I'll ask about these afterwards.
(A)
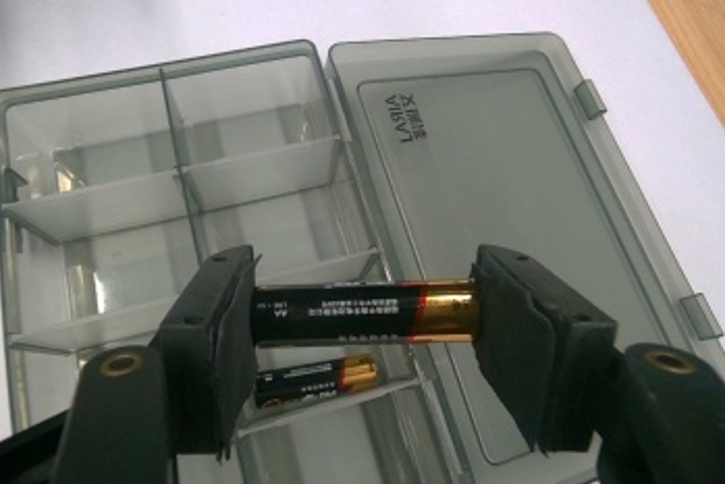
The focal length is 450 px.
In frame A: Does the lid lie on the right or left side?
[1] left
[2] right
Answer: [2]
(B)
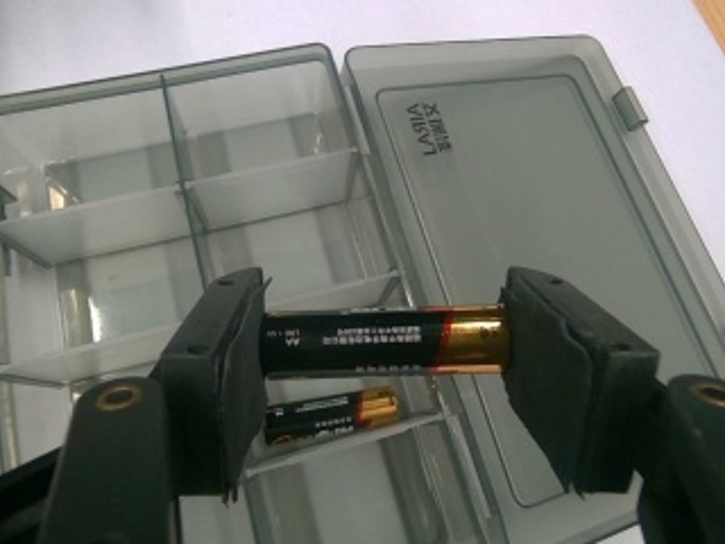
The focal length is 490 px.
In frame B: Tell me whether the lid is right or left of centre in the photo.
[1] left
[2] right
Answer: [2]
